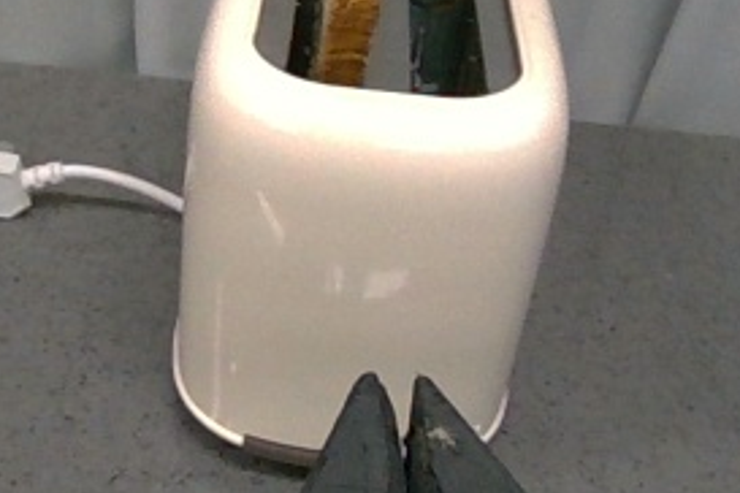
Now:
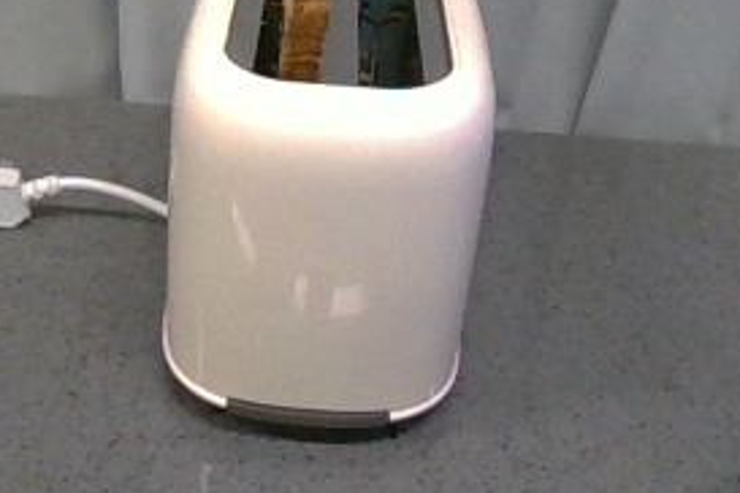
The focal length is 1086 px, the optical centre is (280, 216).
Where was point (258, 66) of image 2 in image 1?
[293, 57]
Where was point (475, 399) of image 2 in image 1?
[523, 438]
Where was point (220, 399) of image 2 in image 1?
[236, 436]
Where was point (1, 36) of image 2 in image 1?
[5, 0]
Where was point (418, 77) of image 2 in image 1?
[479, 79]
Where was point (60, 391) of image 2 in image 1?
[56, 415]
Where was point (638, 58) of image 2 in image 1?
[708, 46]
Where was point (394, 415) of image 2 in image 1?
hidden
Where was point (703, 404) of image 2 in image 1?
out of view
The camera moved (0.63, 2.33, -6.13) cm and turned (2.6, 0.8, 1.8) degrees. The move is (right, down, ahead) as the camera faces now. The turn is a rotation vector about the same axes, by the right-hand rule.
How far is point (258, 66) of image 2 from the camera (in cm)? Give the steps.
Same point in image 1: (293, 57)
Lens distortion: small
With the camera's turn undone = (293, 57) rotated by (-2.6, -0.8, -1.8) degrees = (274, 107)
Disparity in y = 107 - 66 = 41 px
Pixels from centre = 107 - 216 = -109 px
Depth = (focal length * move down - pixels from centre * move ahead) / disparity = (1086 * 2.33 - (-109) * (-6.13)) / 41 = (2530.38 - 668.17) / 41 = 1862.21 / 41 = 45.4 cm
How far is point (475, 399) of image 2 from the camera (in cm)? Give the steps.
Same point in image 1: (523, 438)
Lens distortion: small
With the camera's turn undone = (523, 438) rotated by (-2.6, -0.8, -1.8) degrees = (517, 481)
Disparity in y = 481 - 399 = 82 px
Pixels from centre = 481 - 216 = 265 px
Depth = (focal length * move down - pixels from centre * move ahead) / disparity = (1086 * 2.33 - 265 * (-6.13)) / 82 = (2530.38 - (-1624.45)) / 82 = 4154.83 / 82 = 50.7 cm
